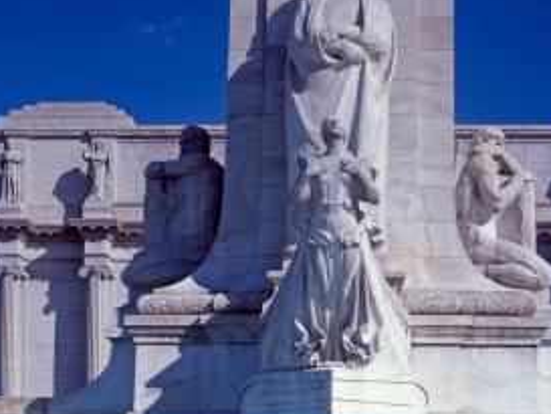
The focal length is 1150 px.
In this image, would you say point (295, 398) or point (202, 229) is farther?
point (202, 229)

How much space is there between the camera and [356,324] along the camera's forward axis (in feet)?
33.5

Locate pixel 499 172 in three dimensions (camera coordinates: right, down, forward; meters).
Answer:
(2.57, -0.39, 13.12)

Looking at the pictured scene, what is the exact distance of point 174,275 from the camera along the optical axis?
44.2 ft

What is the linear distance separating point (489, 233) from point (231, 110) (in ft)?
10.7

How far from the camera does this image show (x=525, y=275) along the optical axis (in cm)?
1259

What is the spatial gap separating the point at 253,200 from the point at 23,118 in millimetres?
48671

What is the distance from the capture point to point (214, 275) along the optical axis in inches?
499

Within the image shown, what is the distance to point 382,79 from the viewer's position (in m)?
12.2

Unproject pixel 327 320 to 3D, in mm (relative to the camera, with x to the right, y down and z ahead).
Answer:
(468, 1008, 10277)

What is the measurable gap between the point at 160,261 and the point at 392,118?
3.19 meters

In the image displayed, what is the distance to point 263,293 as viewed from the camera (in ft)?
39.9

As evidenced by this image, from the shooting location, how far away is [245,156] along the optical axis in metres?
13.1

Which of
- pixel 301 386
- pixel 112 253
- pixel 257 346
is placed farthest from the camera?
pixel 112 253

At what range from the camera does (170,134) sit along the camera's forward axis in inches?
2304

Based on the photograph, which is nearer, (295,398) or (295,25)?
(295,398)

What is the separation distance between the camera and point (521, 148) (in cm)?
5725

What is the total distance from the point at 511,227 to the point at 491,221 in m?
0.41

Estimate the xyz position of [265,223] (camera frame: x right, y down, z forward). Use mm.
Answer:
(-109, 178, 12735)

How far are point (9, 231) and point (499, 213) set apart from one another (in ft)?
151

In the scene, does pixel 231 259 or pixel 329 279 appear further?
pixel 231 259

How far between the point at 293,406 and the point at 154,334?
2.47 m

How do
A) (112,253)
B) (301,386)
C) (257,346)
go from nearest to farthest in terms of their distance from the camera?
(301,386)
(257,346)
(112,253)
